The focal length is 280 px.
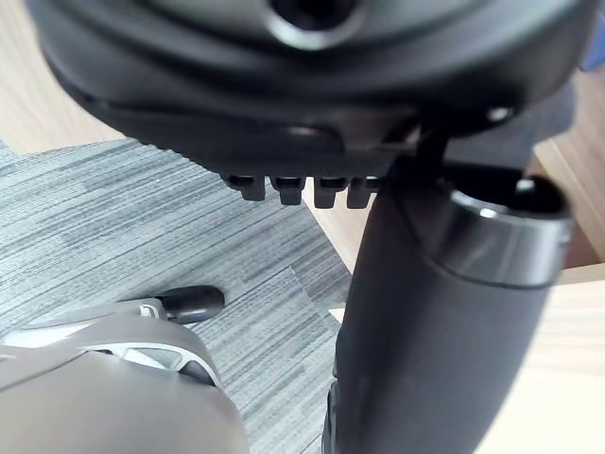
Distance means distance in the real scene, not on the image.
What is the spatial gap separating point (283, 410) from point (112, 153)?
0.609 m

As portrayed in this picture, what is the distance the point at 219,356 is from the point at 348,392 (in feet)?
1.797

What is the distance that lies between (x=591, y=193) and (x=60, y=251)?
29.13 inches

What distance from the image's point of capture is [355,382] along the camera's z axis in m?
0.061

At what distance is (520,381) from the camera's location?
351mm

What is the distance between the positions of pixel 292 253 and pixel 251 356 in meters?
0.224

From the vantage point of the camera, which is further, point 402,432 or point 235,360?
point 235,360

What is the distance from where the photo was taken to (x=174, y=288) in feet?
1.772

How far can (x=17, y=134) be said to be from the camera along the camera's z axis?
1.356ft

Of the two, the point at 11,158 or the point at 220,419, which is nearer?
the point at 220,419

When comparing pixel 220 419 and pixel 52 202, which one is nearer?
pixel 220 419

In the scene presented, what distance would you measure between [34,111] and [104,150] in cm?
16.9

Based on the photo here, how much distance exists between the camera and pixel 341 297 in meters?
0.645

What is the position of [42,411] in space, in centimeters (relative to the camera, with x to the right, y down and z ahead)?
(-11.8, 7.4, 11.9)

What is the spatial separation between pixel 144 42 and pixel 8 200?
68.8 centimetres

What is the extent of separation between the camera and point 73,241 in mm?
507

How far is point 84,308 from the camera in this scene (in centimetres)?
49.2

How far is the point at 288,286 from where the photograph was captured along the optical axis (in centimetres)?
61.2

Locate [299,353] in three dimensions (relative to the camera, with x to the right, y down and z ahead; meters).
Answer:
(-0.033, 0.233, 0.589)

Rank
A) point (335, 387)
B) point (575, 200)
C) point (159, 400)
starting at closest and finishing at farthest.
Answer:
point (335, 387) → point (159, 400) → point (575, 200)

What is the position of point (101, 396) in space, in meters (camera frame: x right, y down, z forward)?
(-0.108, 0.079, 0.142)

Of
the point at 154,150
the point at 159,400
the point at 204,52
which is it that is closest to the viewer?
the point at 204,52

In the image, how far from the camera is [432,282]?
0.045 m
